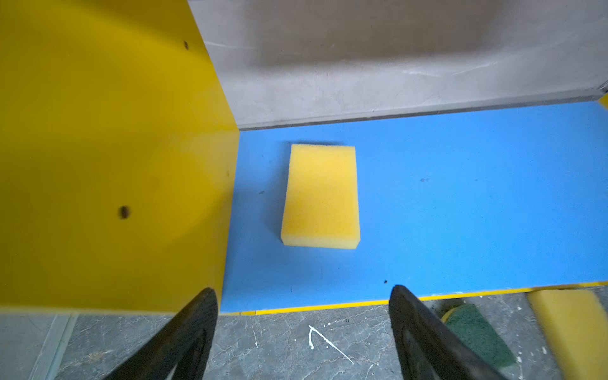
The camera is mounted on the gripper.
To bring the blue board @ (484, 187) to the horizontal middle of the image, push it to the left.
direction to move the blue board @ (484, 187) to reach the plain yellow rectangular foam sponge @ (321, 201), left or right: left
